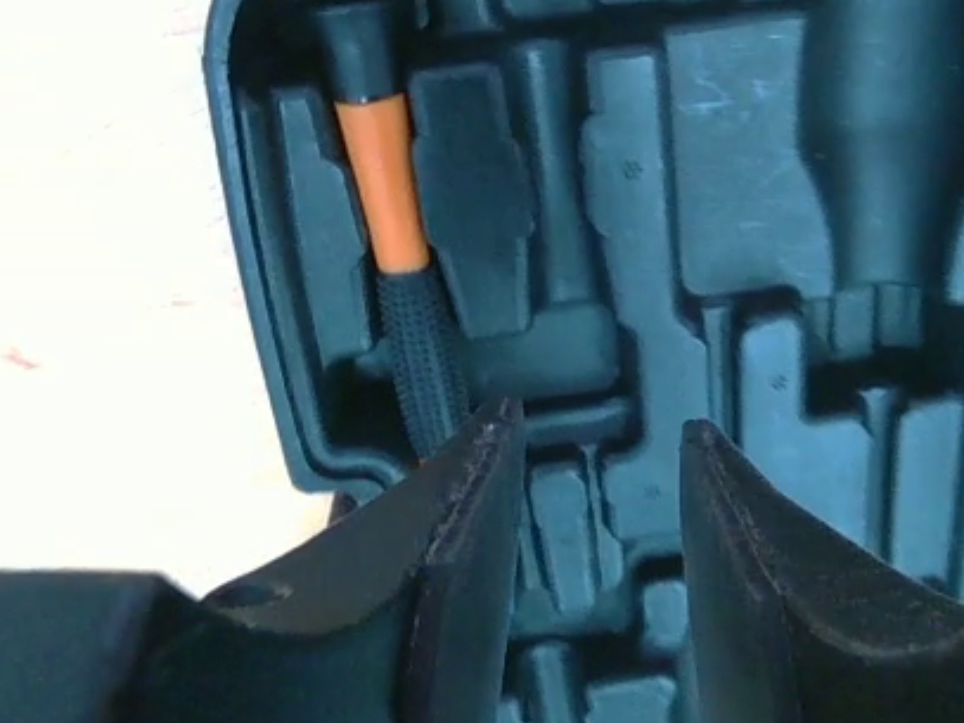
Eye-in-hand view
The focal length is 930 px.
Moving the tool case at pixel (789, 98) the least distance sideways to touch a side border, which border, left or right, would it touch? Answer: Right.
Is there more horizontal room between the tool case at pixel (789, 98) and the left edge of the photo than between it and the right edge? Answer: Yes.
